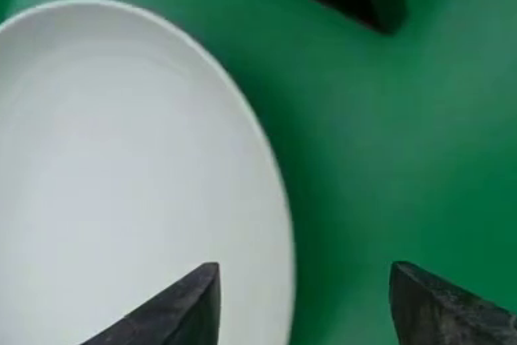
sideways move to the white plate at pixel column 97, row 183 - 3.5 in left.
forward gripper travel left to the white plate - 3.5 in.
